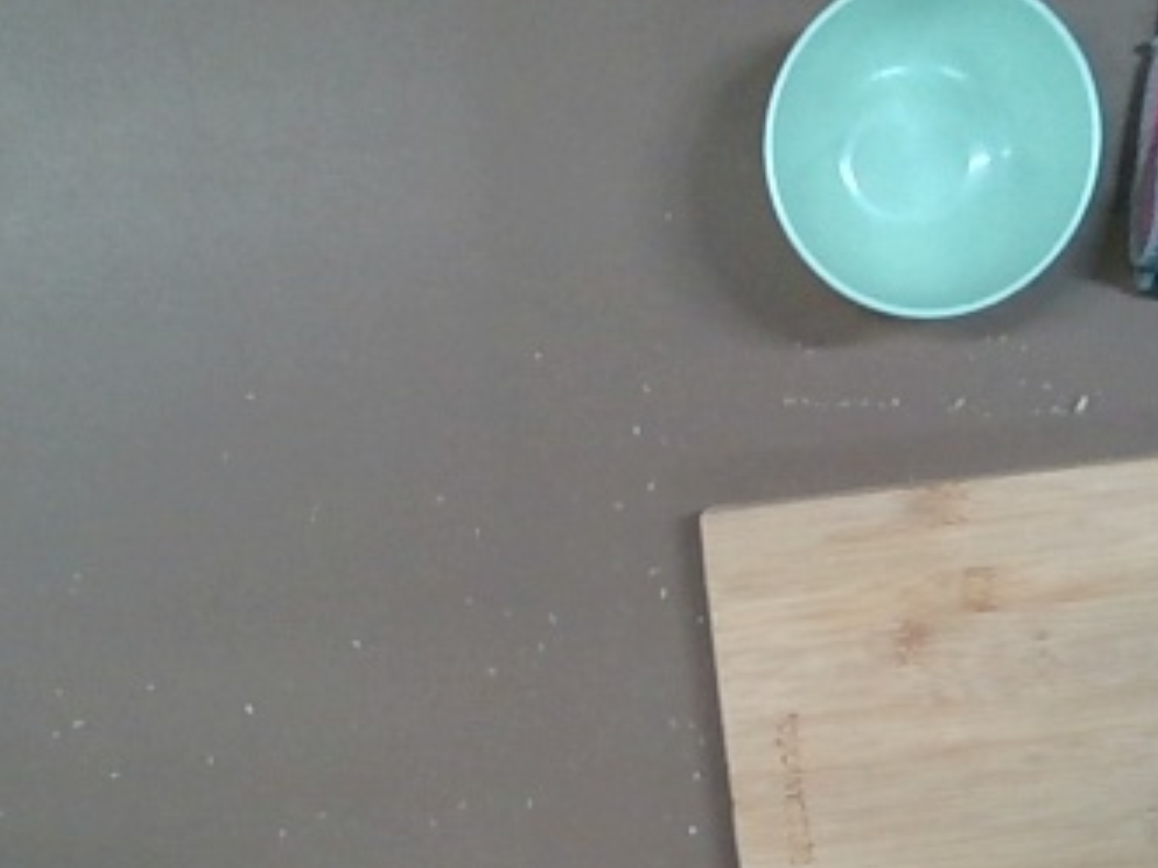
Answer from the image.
Prompt: Tell me how wide the green bowl near (935, 131) is.
A: 4.7 inches
B: 30.3 inches
C: 16.3 inches
D: 8.8 inches
Response: A

Prompt: how far away is the wooden cutting board near (1016, 803) from the green bowl near (935, 131)
A: 10.7 inches
B: 5.1 inches
C: 2.4 inches
D: 1.2 inches
Response: A

